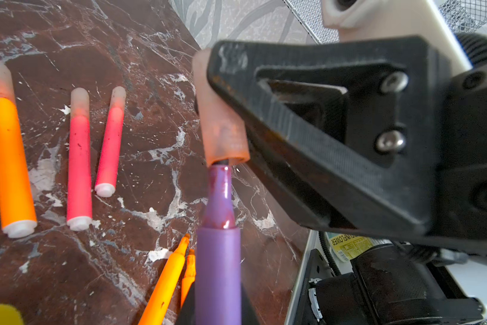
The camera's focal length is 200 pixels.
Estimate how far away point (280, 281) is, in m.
0.279
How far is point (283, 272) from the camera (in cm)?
29.2
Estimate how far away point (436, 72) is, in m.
0.068
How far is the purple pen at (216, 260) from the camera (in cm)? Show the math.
Actual span: about 1.4 cm
Edges: (196, 261), (240, 260)
Span in the image = sqrt((240 - 196)^2 + (261 - 260)^2) = 44 px
Distance from the camera = focal length * actual span / span in the image = 200 * 1.4 / 44 = 6.4 cm
